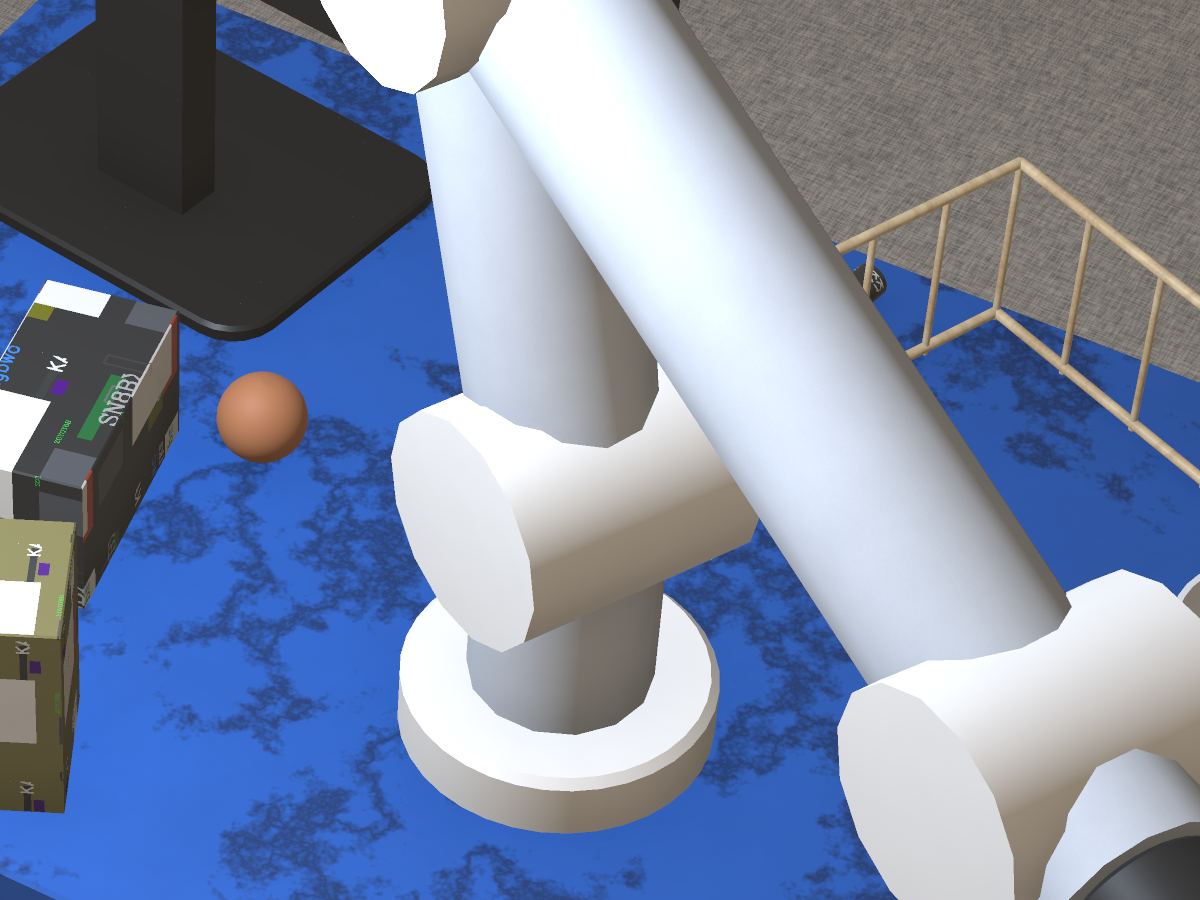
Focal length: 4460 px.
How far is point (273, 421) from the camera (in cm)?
206.4
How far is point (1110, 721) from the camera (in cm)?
164.3
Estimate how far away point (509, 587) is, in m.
1.837
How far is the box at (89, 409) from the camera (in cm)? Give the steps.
True size: about 14.7 cm
Endpoints: (89, 290), (89, 599)
Size in pixels = 599 - 290 = 309 px
Depth = focal length * true size / size in pixels = 4460 * 14.7 / 309 = 212.2 cm
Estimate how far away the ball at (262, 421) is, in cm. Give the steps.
True size: about 4.2 cm
Endpoints: (262, 372), (262, 462)
Size in pixels = 462 - 372 = 90 px
Depth = focal length * true size / size in pixels = 4460 * 4.2 / 90 = 208.1 cm
